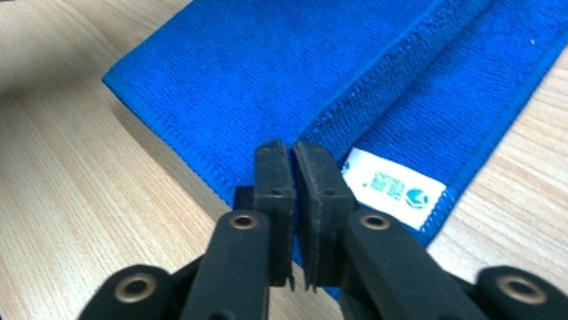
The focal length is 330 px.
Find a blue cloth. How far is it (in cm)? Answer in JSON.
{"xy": [303, 54], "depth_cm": 16.1}
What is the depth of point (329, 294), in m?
0.11
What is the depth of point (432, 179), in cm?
12.5
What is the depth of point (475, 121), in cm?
13.3
